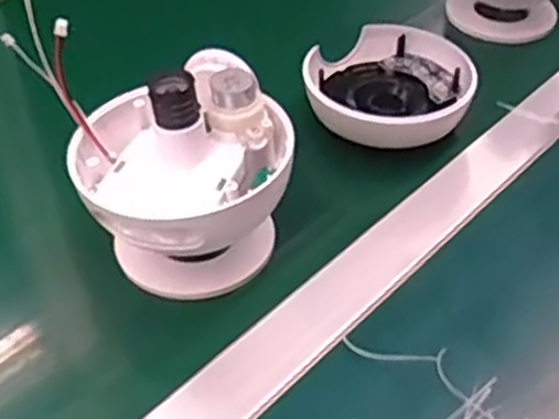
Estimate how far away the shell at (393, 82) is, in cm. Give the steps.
Edges: (303, 84), (478, 84)
Actual span ≈ 12.3 cm
Apparent span = 478 − 303 = 175 px
Focal length ≈ 780 px
Distance from the camera = focal length × actual span / apparent span = 780 × 12.3 / 175 = 54.8 cm
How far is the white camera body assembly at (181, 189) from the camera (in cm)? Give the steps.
Edges: (137, 87), (250, 280)
Actual span ≈ 12.4 cm
Apparent span = √((250 − 137)² + (280 − 87)²) = 224 px
Distance from the camera = focal length × actual span / apparent span = 780 × 12.4 / 224 = 43.2 cm
